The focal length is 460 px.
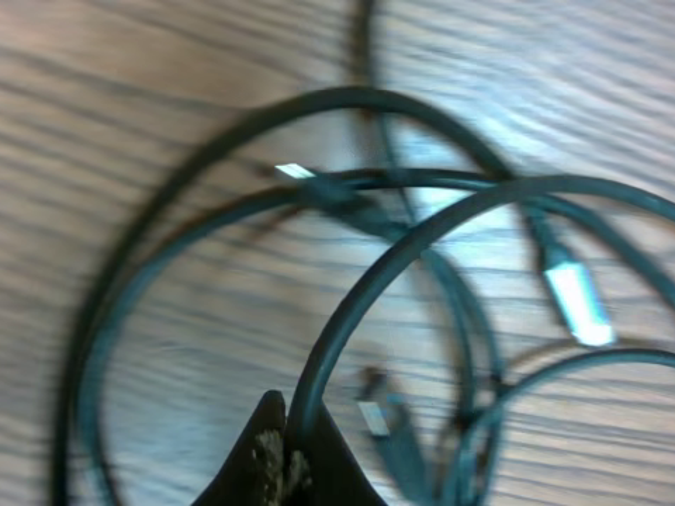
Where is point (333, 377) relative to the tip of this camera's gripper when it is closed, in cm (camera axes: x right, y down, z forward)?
(0.8, 0.4, 4.4)

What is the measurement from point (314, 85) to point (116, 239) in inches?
2.80

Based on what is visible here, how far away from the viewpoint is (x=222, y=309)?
0.133 m

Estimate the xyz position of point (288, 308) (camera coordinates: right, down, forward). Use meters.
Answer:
(-0.015, 0.016, 0.135)

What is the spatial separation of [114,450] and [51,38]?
12.2 centimetres

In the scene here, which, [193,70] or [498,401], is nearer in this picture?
[193,70]

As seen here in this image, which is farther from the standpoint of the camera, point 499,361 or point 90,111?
point 499,361

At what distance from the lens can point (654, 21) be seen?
0.429 feet

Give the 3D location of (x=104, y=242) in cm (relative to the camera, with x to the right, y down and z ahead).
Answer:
(-6.7, -0.3, 12.6)

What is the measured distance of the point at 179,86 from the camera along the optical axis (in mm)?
121

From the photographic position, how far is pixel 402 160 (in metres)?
0.130

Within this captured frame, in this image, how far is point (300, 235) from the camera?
13.1 cm

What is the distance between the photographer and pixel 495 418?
5.74 inches

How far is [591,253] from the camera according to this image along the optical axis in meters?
0.140

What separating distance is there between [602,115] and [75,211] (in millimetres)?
151

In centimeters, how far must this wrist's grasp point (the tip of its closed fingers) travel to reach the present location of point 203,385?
5.3

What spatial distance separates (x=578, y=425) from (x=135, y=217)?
150mm

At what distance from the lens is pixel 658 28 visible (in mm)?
131

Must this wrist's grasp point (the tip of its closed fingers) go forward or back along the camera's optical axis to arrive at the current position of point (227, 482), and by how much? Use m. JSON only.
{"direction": "back", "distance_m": 0.036}

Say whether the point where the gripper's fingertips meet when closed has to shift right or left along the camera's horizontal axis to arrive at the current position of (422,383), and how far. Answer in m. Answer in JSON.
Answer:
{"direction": "right", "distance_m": 0.035}

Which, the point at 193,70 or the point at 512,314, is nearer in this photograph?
the point at 193,70

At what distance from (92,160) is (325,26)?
0.074m

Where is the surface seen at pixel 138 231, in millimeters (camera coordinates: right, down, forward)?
(-57, -6, 126)

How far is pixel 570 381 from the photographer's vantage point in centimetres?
14.7

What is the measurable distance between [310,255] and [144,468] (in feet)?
0.283
